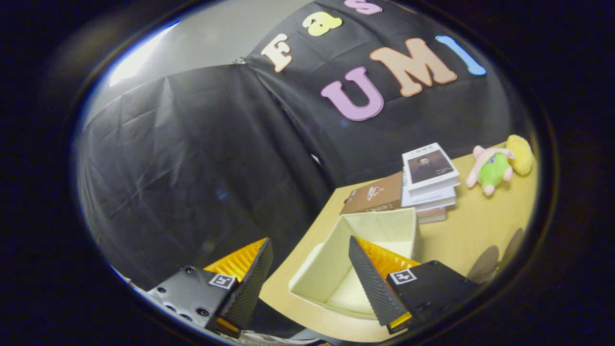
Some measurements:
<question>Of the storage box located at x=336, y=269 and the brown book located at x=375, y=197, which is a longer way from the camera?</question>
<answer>brown book</answer>
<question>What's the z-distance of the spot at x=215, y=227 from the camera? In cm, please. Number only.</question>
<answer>56.9</answer>
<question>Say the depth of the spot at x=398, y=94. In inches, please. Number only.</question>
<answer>23.5</answer>
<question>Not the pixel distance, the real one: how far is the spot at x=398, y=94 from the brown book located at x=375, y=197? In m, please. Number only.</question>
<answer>0.601</answer>
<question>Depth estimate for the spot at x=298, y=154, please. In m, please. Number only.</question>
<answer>0.964</answer>
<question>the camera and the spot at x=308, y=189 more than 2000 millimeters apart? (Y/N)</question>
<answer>N</answer>
